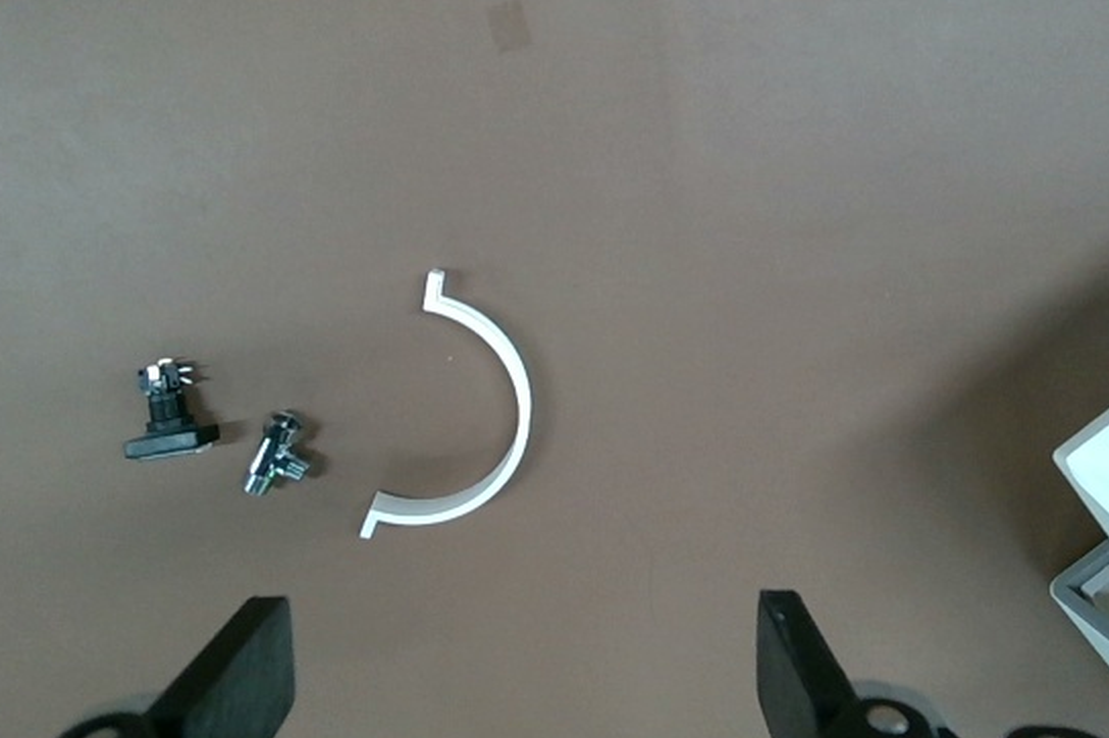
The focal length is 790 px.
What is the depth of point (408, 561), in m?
0.576
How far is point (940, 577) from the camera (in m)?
0.592
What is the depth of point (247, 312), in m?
0.540
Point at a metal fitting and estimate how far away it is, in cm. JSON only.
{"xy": [278, 451], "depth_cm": 54.4}
